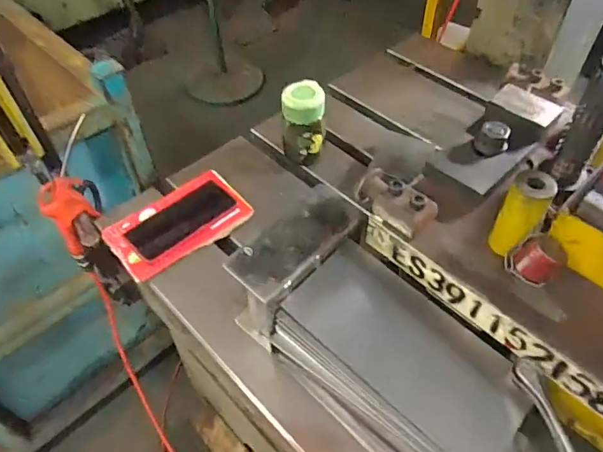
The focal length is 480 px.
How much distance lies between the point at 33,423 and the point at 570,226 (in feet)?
4.76

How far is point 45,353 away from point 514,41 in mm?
1296

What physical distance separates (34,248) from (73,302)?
188mm

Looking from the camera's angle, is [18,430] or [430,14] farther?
[18,430]

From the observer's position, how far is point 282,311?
1.757 feet

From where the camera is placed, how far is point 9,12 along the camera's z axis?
107.6 centimetres

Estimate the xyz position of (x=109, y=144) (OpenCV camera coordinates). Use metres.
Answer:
(-0.404, -0.171, 1.028)

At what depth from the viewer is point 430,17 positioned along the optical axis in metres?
1.20

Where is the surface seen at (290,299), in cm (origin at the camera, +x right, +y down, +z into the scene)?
(-1.2, 8.1, 53.1)

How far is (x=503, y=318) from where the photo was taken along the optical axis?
1.603 ft

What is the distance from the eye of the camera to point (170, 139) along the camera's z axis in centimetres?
157.8

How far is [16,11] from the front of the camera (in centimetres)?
107.6

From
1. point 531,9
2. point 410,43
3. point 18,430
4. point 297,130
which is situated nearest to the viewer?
point 297,130

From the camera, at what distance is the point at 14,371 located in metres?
1.19

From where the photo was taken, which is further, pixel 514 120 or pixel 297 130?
pixel 297 130

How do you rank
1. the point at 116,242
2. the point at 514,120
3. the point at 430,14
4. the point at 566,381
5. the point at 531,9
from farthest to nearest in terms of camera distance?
the point at 430,14 > the point at 531,9 > the point at 116,242 > the point at 514,120 > the point at 566,381

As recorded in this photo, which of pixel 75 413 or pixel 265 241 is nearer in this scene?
pixel 265 241

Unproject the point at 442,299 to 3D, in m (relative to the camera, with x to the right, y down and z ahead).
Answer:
(0.160, 0.083, 0.545)

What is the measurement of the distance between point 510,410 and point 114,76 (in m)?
0.85

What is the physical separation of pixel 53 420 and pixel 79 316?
1.356 feet

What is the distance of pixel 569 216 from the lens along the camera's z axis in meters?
0.49

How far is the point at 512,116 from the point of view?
626 millimetres

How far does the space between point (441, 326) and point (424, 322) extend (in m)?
0.02
